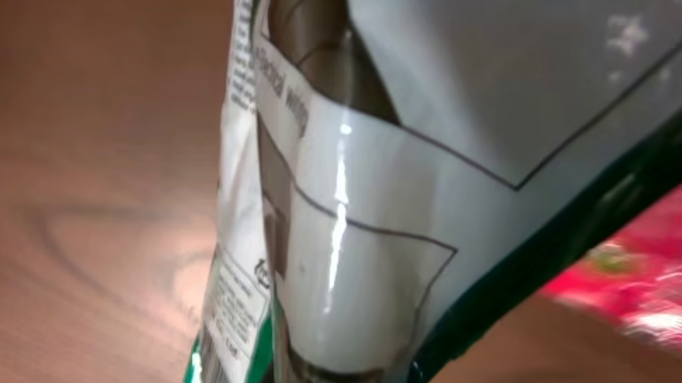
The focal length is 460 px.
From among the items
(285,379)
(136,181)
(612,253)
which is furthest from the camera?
(136,181)

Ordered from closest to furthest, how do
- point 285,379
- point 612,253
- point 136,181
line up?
point 285,379 < point 612,253 < point 136,181

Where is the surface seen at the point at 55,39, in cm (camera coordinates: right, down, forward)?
(-17.8, -9.5, 27.4)

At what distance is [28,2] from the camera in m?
0.272

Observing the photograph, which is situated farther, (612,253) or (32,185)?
(32,185)

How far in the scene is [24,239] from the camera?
0.291 meters

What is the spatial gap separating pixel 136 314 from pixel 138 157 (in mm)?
106

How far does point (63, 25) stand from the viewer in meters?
0.273

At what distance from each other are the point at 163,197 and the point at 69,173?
0.065m

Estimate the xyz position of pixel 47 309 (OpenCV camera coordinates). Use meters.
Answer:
(-0.203, 0.081, 0.297)

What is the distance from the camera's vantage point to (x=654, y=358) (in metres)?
0.284

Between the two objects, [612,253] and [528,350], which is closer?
[612,253]

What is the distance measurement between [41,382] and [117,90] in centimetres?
21.4

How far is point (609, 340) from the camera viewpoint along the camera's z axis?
0.930 ft

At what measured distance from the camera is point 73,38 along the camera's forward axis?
27.3 cm

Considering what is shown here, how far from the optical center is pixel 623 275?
0.859 ft

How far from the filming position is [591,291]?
271mm

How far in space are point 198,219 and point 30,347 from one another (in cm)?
15.8

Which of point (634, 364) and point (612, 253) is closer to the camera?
point (612, 253)

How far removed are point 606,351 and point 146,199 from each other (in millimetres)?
302

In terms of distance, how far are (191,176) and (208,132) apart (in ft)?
0.097

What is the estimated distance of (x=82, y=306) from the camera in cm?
29.5

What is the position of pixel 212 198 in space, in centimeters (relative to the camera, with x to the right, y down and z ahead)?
(-8.1, 0.4, 28.2)
